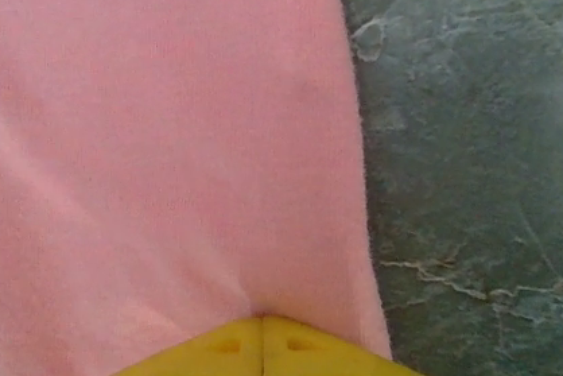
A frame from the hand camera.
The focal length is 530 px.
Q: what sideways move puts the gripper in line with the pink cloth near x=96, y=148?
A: left by 3.2 cm
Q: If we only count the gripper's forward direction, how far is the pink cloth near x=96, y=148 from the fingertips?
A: 1.9 cm
